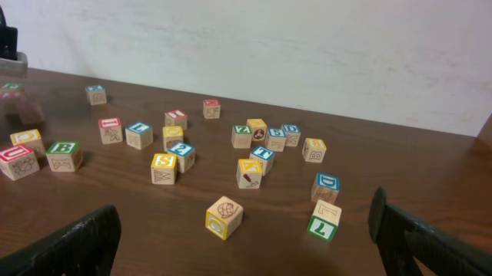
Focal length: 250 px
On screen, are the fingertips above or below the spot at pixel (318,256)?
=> above
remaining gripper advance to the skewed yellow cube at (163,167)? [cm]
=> approx. 20.4 cm
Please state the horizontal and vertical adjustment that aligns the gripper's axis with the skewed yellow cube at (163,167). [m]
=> left by 0.105 m, down by 0.099 m
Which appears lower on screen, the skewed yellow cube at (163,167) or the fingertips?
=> the fingertips
